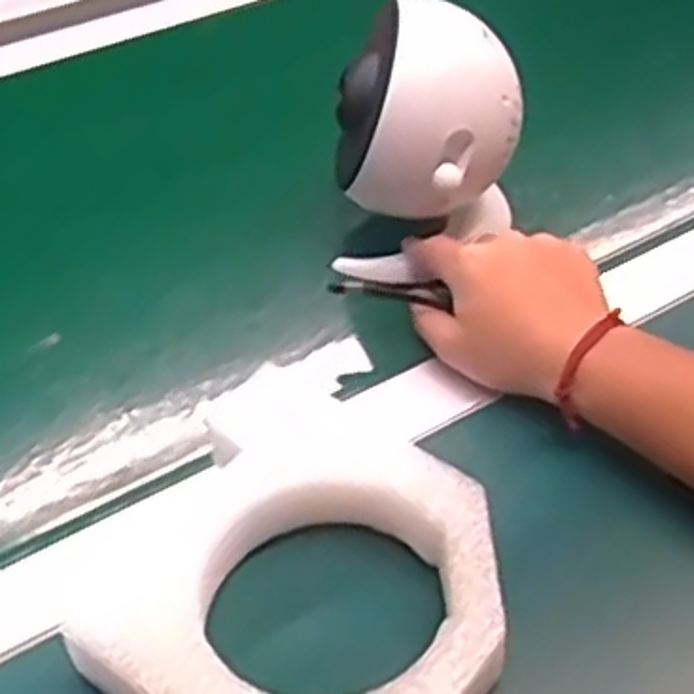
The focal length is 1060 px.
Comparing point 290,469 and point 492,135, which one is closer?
point 290,469

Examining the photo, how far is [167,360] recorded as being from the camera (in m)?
0.861

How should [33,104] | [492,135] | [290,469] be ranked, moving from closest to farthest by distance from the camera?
[290,469] → [492,135] → [33,104]

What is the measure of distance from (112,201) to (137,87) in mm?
87

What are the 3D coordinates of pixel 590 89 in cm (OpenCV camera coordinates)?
(34.8, -36.7, 147.9)

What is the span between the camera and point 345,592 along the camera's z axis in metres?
0.458

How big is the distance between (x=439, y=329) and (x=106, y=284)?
0.377 metres

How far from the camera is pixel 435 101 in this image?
1.716ft

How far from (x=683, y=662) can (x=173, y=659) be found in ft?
0.651

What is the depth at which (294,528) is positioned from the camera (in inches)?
18.45

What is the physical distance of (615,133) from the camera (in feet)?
5.083

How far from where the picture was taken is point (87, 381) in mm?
861

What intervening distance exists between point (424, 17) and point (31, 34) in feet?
1.336

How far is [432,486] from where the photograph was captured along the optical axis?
1.464 feet

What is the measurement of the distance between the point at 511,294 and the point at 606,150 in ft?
3.809

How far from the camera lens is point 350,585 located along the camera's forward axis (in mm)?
458

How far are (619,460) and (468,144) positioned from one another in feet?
0.579

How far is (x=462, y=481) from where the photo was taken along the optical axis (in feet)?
1.465

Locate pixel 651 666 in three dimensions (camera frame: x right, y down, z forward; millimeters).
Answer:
(122, 127, 420)

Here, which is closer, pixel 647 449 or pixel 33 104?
pixel 647 449

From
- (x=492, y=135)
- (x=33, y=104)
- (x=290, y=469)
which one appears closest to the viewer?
(x=290, y=469)

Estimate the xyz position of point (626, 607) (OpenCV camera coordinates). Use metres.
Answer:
(0.116, 0.108, 0.435)
